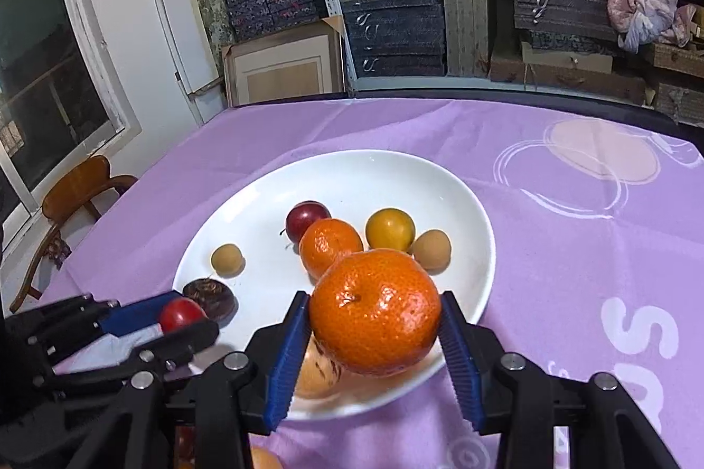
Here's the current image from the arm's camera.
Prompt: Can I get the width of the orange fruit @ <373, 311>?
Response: ~4.4 centimetres

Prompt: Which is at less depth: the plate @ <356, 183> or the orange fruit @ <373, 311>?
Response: the orange fruit

